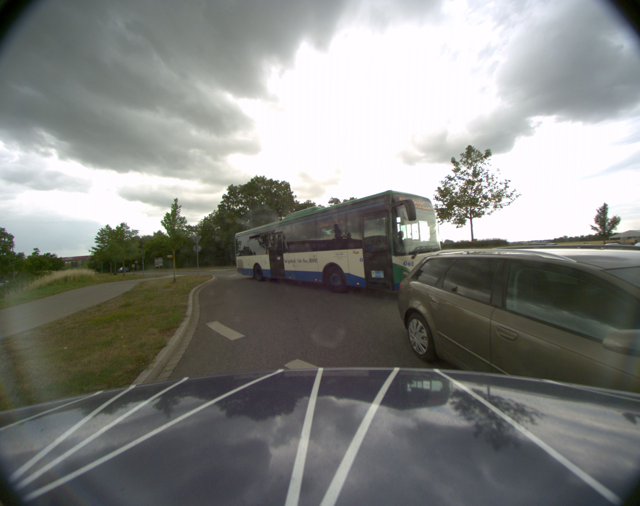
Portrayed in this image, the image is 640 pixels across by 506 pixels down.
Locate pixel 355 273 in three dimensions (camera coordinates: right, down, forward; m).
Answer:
(1.02, 0.53, 6.78)

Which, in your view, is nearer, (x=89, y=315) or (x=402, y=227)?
(x=402, y=227)

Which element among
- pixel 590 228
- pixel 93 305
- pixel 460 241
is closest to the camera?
pixel 93 305

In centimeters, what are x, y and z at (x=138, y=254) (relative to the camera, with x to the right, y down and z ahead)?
(-2169, -16, 2666)

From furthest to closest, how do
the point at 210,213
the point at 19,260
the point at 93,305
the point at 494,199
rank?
the point at 210,213
the point at 19,260
the point at 494,199
the point at 93,305

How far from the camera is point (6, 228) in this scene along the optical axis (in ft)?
66.4

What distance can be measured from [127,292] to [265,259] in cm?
739

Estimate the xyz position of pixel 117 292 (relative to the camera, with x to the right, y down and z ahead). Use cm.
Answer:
(-1065, 193, 1176)

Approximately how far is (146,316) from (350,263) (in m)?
5.90

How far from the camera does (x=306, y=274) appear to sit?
8.76 metres

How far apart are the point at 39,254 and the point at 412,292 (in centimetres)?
4955

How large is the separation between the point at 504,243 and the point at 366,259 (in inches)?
580

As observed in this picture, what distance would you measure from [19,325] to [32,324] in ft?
1.22

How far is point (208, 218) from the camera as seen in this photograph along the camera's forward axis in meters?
60.1

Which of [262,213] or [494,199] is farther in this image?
[262,213]

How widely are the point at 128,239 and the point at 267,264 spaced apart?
24446 millimetres

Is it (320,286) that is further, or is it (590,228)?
(590,228)

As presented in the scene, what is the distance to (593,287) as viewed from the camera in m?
1.46

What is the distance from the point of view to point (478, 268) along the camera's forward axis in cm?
237

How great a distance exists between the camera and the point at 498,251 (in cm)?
1321

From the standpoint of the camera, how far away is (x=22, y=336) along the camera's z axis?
16.5 feet

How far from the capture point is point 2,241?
19.8m

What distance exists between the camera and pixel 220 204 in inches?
1678
